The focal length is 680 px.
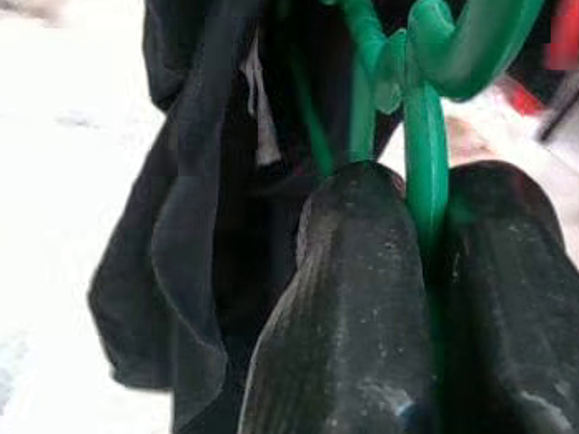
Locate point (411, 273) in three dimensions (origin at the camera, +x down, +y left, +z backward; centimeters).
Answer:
(0.5, -1.2, -6.6)

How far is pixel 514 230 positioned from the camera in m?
0.069

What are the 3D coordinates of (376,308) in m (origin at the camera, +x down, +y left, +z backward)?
(0.008, -0.008, -0.060)

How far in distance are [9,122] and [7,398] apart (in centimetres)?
41.7

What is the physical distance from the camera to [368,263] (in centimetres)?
6.4

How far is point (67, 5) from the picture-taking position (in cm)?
119.9

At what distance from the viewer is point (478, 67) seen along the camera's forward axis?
0.224 feet

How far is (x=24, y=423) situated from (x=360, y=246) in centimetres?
89.3

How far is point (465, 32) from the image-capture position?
0.067 m

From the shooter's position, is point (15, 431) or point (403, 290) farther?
point (15, 431)

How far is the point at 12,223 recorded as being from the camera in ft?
3.229

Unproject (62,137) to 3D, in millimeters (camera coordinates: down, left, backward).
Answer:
(-124, 342, -1062)

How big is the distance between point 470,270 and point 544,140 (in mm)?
1276

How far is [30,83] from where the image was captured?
1105 millimetres

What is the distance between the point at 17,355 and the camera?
902mm

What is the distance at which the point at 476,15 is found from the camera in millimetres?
64

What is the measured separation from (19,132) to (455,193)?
1.076 meters

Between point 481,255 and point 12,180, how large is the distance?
40.87 inches

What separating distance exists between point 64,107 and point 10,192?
0.164m

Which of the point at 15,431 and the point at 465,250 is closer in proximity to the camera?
the point at 465,250
